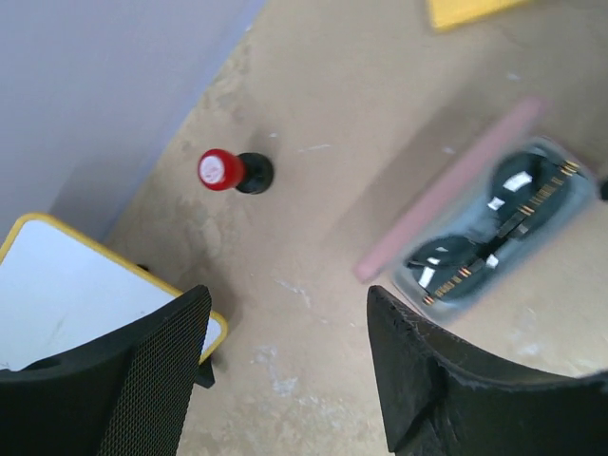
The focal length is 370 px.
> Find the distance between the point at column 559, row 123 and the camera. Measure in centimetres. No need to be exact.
28 centimetres, roughly.
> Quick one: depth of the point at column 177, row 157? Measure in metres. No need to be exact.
0.42 metres from the camera.
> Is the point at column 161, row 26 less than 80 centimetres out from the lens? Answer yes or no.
yes
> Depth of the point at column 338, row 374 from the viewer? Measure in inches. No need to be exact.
Around 14 inches.
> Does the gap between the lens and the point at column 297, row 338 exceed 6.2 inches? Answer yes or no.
yes
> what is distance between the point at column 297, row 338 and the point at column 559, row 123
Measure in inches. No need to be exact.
I'd say 12 inches.
